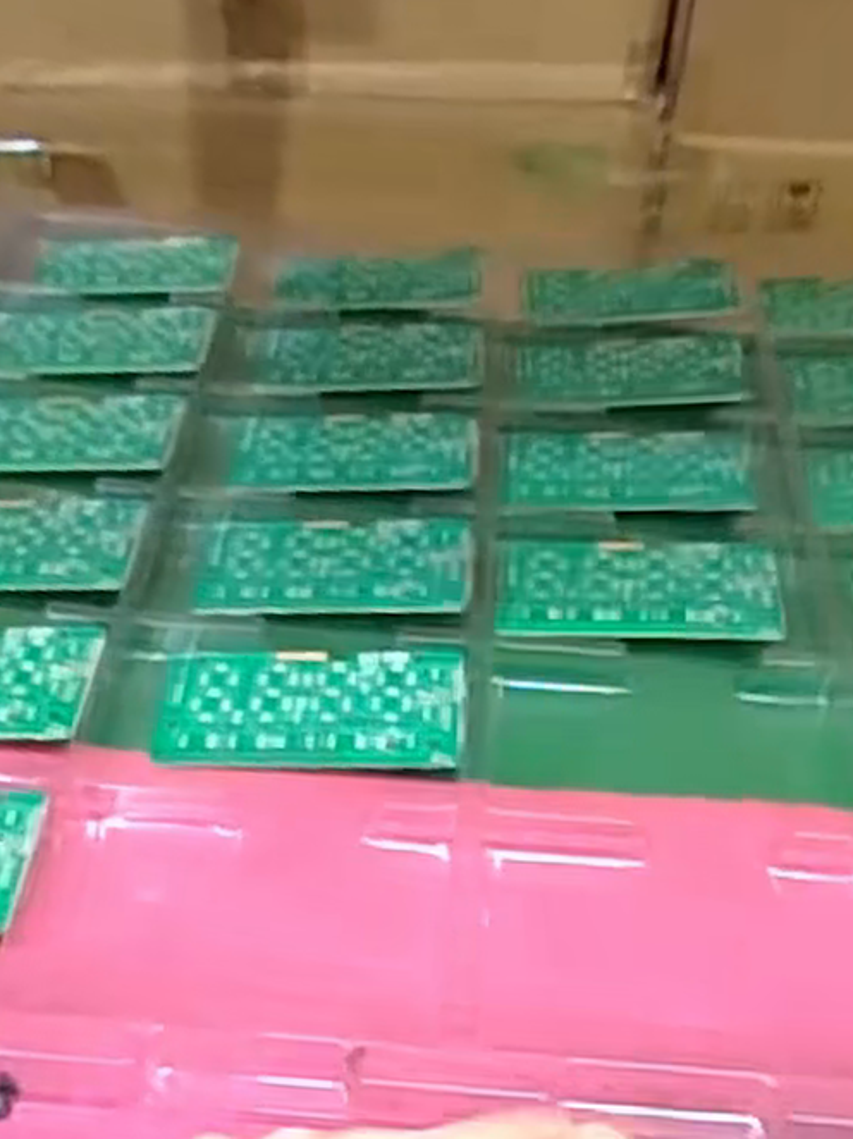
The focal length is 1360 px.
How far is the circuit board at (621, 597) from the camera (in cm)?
47.8
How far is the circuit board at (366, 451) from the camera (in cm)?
53.9
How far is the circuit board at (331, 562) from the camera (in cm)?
48.8
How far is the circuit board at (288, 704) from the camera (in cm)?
43.4
